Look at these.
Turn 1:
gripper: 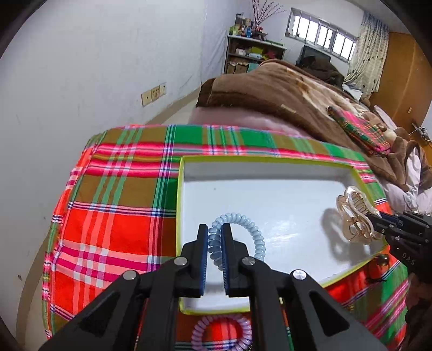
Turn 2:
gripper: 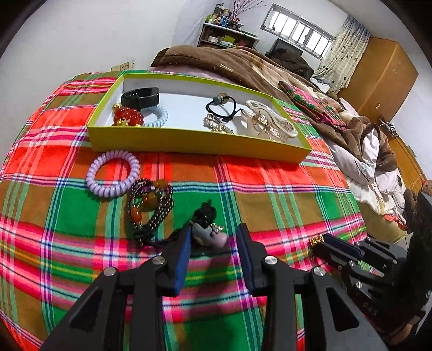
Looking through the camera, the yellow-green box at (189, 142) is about 15.7 cm away.
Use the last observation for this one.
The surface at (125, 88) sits 20.7 cm from the camera.
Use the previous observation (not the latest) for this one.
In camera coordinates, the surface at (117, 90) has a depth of 63.6 cm.
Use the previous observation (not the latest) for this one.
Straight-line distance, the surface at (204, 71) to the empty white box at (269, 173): 164.1 cm.
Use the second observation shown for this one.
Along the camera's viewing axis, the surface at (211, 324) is 8.8 cm out.
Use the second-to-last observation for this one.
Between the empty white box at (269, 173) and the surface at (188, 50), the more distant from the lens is the surface at (188, 50).
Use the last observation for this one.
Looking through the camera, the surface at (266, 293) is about 6.6 cm away.
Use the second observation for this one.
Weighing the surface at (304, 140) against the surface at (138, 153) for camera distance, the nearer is the surface at (138, 153).
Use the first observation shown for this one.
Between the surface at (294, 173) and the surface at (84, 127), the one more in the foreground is the surface at (294, 173).
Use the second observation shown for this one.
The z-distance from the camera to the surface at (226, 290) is 10.6 cm.
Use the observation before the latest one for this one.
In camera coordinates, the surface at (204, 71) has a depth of 138.3 cm.
